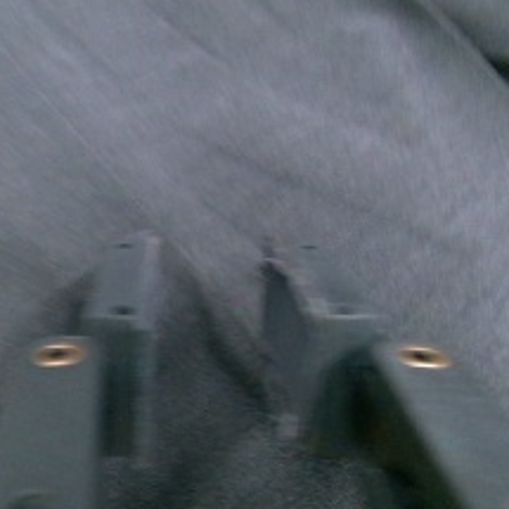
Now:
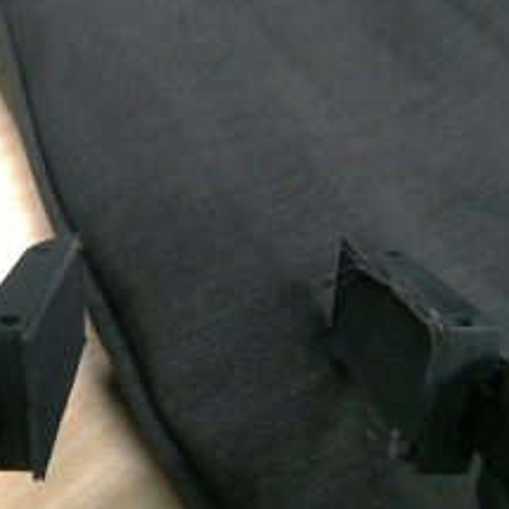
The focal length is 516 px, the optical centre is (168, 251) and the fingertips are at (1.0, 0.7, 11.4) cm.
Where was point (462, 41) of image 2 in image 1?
[233, 5]
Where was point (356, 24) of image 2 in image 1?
out of view
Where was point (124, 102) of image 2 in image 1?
out of view
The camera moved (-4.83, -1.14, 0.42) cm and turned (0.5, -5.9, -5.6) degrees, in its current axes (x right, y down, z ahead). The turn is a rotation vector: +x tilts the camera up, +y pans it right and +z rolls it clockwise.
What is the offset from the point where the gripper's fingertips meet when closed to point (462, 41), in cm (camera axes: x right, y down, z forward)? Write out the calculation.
Match in image 1: (233, 5)
Lens distortion: small
Without the rotation = (233, 5) rotated by (-0.5, 5.9, 5.6) degrees = (312, 16)
Parallax in x = 312 - 462 = -150 px
Pixels from centre = 312 - 168 = 144 px
Depth = (focal length · move right - pixels from centre · move ahead) / parallax = (516 · (-4.83) - 144 · 0.42) / (-150) = (-2492.28 - 60.48) / (-150) = -2552.76 / (-150) = 17.0 cm
Right of the camera = (x - centre x) · depth / focal length = (462 - 168) · 17.0 / 516 = 9.7 cm
Down from the camera = (y - centre y) · depth / focal length = (41 - 251) · 17.0 / 516 = -6.9 cm
From the fingertips = (right, down, depth) - fingertips = (9.7, -6.9, 17.0) - (1.0, 0.7, 11.4) = (8.7, -7.6, 5.6) cm
If I closed now, would that point be between the fingertips? no
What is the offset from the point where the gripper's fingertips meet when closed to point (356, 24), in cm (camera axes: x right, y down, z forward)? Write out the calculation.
Match in image 1: out of view, so can't triangulate
Depth by eye ≈ 17.5 cm
Right of the camera = (x - centre x) · depth / focal length = (356 - 168) · 17.5 / 516 = 6.4 cm
Down from the camera = (y - centre y) · depth / focal length = (24 - 251) · 17.5 / 516 = -7.7 cm
From the fingertips = (right, down, depth) - fingertips = (6.4, -7.7, 17.5) - (1.0, 0.7, 11.4) = (5.4, -8.4, 6.1) cm
If I closed now, would that point be between the fingertips? no
